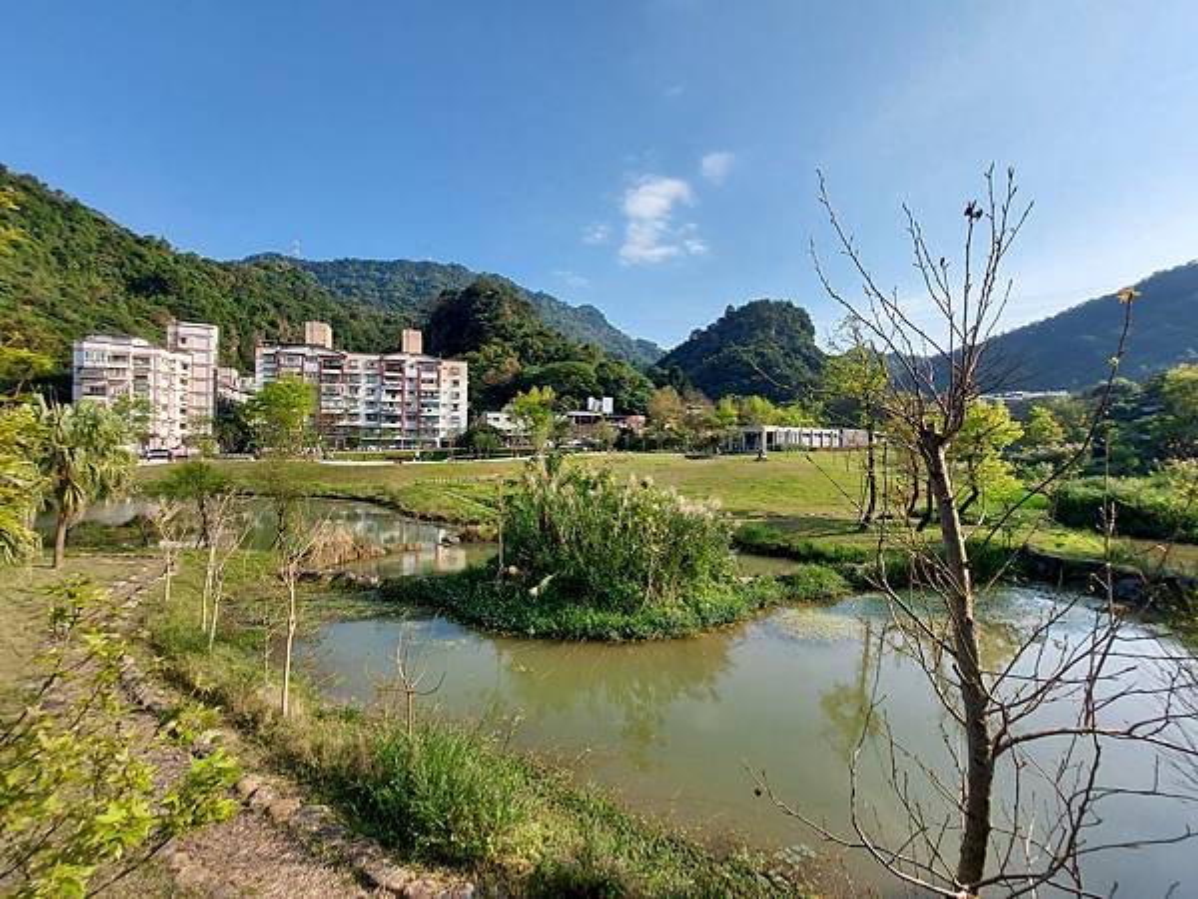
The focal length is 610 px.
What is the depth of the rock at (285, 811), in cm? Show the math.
Endpoints: (266, 810), (299, 809)
True size ≈ 25.6 cm
Size in pixels = √((299 - 266)² + (810 - 809)²) = 33 px
Distance from the camera = focal length × true size / size in pixels = 610 × 25.6 / 33 = 473.2 cm
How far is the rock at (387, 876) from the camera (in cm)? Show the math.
Endpoints: (364, 868), (407, 886)
True size ≈ 30.5 cm
Size in pixels = √((407 - 364)² + (886 - 868)²) = 47 px
Distance from the camera = focal length × true size / size in pixels = 610 × 30.5 / 47 = 395.9 cm
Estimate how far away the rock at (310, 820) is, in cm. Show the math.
Endpoints: (290, 819), (334, 818)
True size ≈ 33.5 cm
Size in pixels = √((334 - 290)² + (819 - 818)²) = 44 px
Distance from the camera = focal length × true size / size in pixels = 610 × 33.5 / 44 = 464.4 cm
